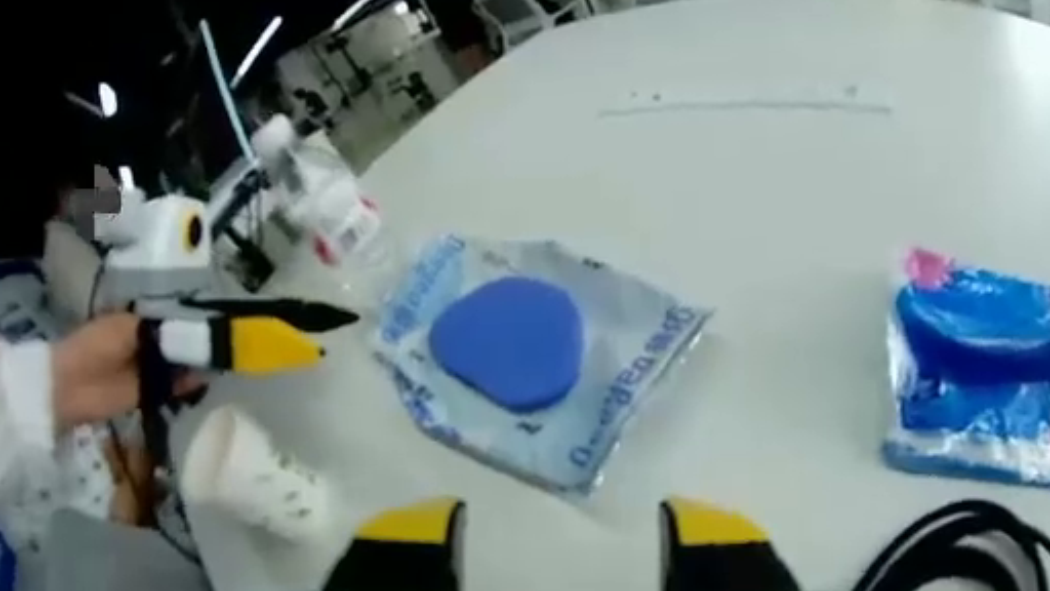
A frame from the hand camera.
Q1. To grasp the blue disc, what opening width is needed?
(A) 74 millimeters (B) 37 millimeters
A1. A

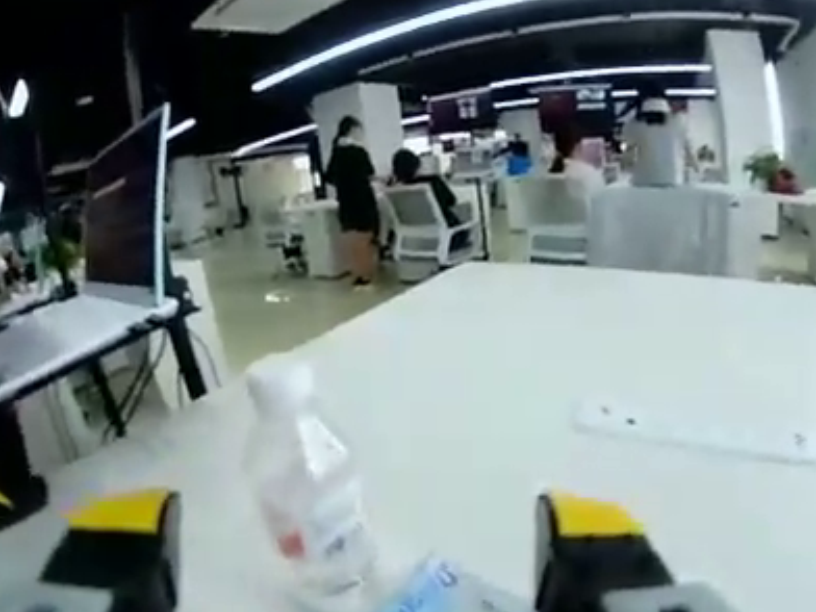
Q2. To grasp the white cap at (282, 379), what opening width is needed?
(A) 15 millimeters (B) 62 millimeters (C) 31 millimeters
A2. C

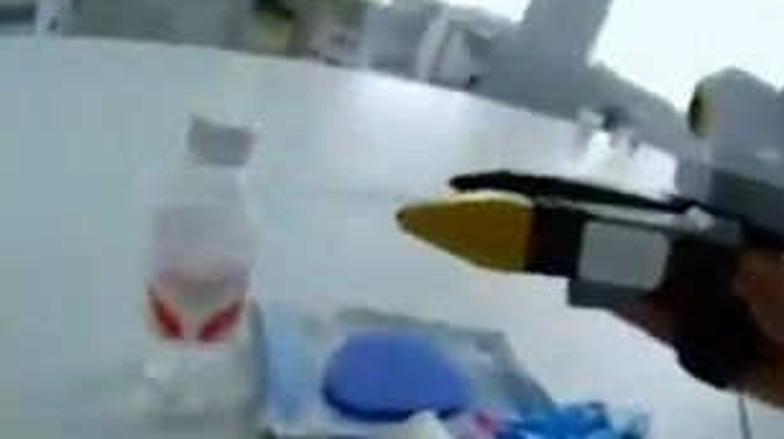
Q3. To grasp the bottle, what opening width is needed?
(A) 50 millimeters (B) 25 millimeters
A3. A

